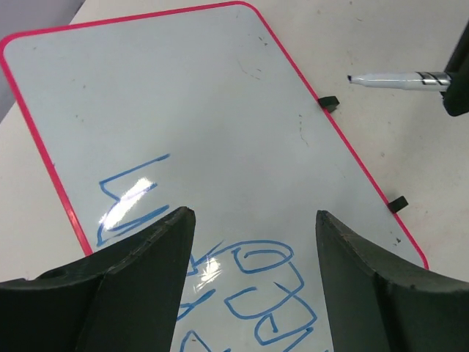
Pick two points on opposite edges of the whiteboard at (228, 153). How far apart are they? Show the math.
Real span ≈ 30.3 cm
Edge pixels: (83, 250), (316, 95)
Span in pixels = √((316 − 83)² + (250 − 95)²) = 280 px
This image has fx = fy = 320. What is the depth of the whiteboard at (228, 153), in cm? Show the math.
Distance = focal length × real span ÷ span in pixels = 320 × 30.3 ÷ 280 = 34.6 cm
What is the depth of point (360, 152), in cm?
41.3
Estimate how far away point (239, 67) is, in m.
0.38
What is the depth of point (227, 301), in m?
0.27
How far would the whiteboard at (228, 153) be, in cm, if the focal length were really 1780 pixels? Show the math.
Distance = focal length × real span ÷ span in pixels = 1780 × 30.3 ÷ 280 = 192.6 cm
